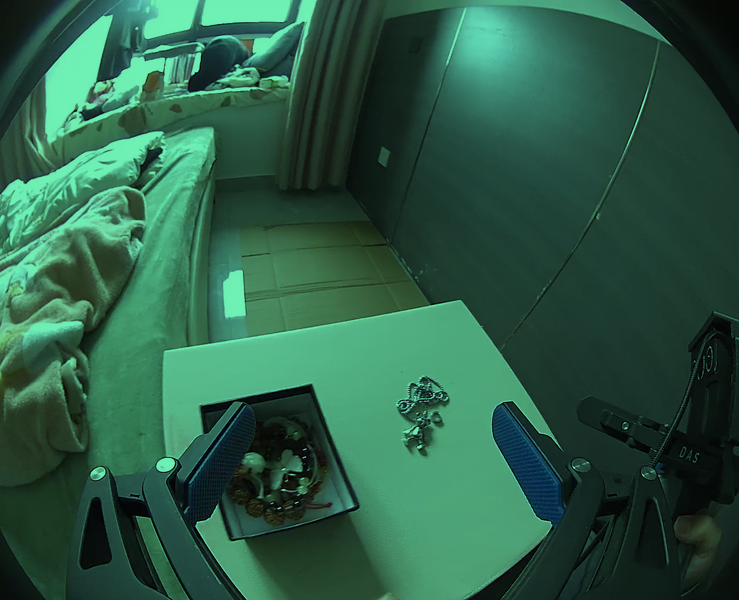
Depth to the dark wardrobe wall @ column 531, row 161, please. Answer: 56.5 centimetres.
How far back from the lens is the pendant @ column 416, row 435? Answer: 27.6 centimetres.
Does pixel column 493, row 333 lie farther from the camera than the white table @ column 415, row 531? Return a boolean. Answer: True
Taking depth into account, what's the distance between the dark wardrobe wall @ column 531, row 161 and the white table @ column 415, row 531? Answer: 79.5 centimetres.
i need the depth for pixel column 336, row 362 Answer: 32.3 centimetres.
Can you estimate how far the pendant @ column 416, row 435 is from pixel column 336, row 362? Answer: 12.3 centimetres.
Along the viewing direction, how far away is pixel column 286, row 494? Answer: 19.5 centimetres.
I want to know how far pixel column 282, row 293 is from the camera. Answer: 97.6 centimetres.
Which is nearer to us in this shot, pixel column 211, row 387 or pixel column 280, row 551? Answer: Pixel column 280, row 551.
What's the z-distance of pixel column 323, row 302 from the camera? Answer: 98.6 centimetres.
